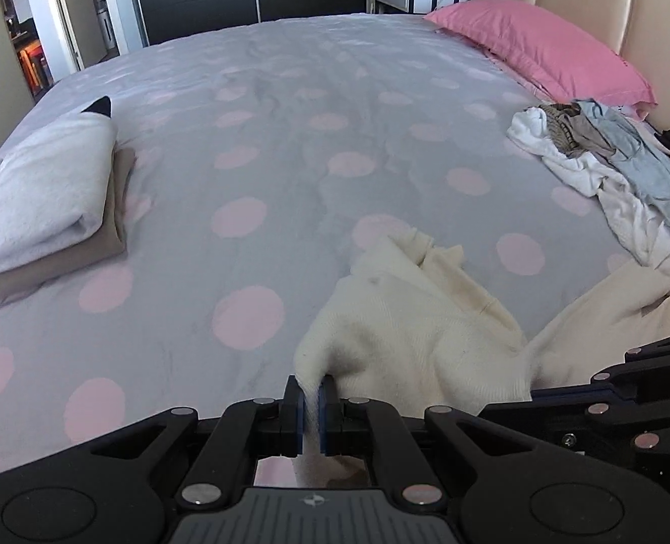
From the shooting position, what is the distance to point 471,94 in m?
0.757

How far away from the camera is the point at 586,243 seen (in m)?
0.442

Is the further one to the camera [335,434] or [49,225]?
[49,225]

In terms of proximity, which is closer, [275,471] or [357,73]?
[275,471]

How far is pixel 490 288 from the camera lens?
388 millimetres

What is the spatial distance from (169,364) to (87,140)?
363mm

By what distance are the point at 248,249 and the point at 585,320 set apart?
1.305 feet

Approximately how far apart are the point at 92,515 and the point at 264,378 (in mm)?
278

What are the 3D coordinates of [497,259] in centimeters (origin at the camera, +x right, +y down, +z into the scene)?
(19.3, -1.6, 41.6)

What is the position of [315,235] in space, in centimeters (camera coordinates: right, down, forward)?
(-2.2, -4.3, 43.4)

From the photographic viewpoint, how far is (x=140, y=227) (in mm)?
447

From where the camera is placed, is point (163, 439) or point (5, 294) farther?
point (5, 294)

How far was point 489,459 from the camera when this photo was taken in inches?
2.57

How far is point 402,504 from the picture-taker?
5.6 centimetres

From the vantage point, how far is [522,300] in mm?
377

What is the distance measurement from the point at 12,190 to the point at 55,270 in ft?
0.429

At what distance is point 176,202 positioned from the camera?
1.571 feet
